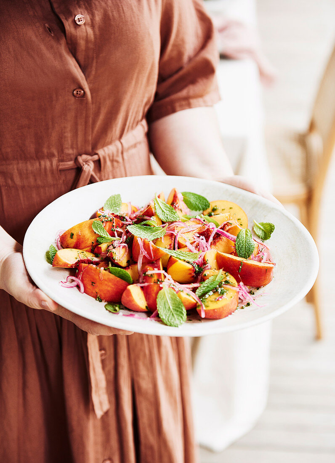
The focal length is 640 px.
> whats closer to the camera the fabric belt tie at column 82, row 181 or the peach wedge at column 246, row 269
the peach wedge
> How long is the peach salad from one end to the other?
0.249 meters
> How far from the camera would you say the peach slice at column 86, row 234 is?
0.722 meters
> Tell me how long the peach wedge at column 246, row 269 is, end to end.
0.063 meters
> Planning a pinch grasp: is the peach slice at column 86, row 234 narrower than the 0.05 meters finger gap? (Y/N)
Y
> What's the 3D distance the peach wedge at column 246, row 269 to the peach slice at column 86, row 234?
0.184 meters
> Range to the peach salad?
0.701 meters
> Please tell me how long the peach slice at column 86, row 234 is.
0.073 meters
